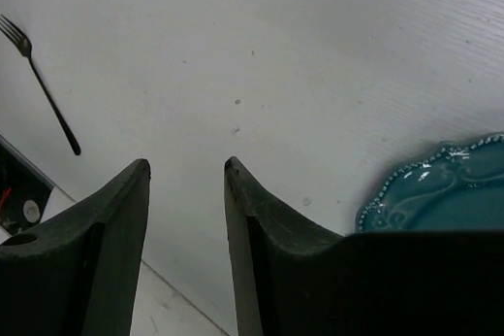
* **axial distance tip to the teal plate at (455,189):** 2.0 inches
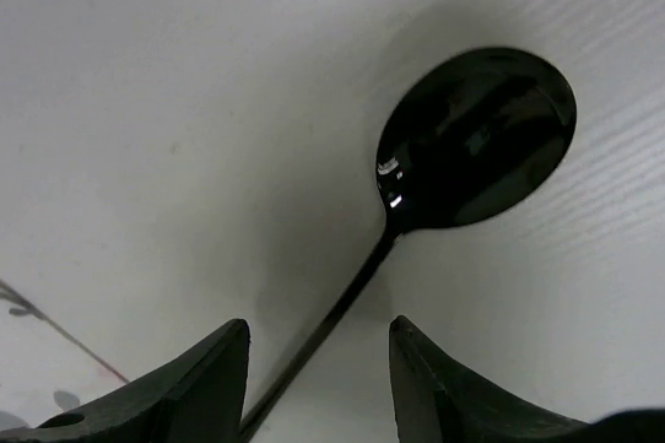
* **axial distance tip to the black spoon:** 0.8 inches
